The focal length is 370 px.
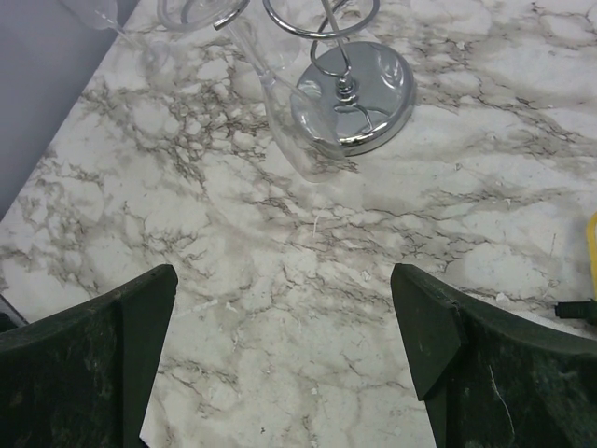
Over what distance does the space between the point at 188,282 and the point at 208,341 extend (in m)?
0.076

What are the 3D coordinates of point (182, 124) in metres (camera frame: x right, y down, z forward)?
(-0.172, -0.147, 0.534)

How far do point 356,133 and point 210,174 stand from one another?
201mm

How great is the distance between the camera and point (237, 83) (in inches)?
20.42

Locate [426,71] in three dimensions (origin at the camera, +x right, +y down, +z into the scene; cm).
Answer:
(14.4, -17.6, 41.7)

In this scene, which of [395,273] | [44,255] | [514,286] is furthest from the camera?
[44,255]

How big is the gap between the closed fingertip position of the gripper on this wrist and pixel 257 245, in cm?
28.0

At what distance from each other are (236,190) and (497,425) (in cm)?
41.4

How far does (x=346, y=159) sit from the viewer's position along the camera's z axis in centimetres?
41.6

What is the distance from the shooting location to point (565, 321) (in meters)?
0.298

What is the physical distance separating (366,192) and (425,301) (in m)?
0.295

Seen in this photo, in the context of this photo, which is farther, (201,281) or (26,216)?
(26,216)

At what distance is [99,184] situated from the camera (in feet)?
1.836

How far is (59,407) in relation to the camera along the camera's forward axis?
0.075 meters

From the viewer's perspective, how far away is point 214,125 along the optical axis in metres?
0.510

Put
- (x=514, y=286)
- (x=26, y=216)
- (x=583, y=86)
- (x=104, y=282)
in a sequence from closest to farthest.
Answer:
(x=514, y=286) → (x=583, y=86) → (x=104, y=282) → (x=26, y=216)

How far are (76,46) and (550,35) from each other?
2.391ft

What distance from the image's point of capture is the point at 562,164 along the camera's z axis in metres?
0.336

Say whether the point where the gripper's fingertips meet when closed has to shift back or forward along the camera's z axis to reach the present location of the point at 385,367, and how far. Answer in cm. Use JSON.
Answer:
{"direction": "forward", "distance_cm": 19.0}

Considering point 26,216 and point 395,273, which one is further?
point 26,216

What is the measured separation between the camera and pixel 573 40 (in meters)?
0.368

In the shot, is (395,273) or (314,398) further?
(314,398)

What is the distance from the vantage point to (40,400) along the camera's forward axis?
2.74 inches

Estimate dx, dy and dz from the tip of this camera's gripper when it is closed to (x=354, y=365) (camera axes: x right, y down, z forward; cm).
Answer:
(5.9, 11.5, 20.0)

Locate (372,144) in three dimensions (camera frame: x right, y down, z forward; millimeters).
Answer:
(78, -88, 398)

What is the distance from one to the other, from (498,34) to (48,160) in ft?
2.289

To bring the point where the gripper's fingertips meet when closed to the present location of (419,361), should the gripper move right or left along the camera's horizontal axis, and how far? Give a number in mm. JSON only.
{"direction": "right", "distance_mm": 45}
